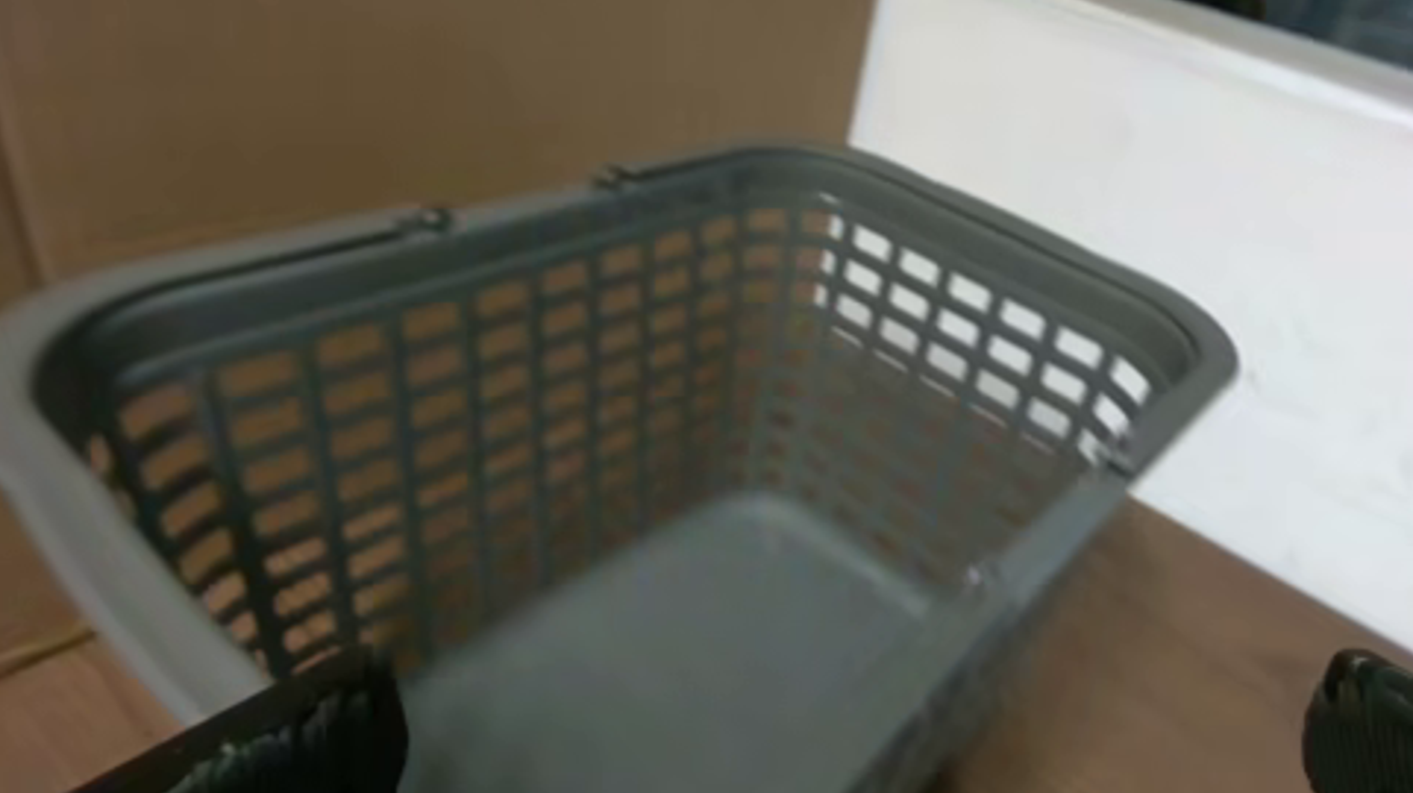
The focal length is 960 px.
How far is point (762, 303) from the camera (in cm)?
60.4
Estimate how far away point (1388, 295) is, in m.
0.649
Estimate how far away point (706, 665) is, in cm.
54.8
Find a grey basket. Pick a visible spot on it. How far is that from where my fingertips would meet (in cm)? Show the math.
Where the fingertips would meet: at (841, 700), depth: about 9.5 cm
Grey basket: at (671, 444), depth: about 59.4 cm
Ahead = object depth - fingertip depth = 59.4 - 9.5 = 49.9 cm
Right of the fingertips: about -11.1 cm
Down from the fingertips: about 1.7 cm
Straight-line distance = sqrt(ahead^2 + right^2 + down^2) = sqrt(49.9^2 + (-11.1)^2 + 1.7^2) = 51.1 cm
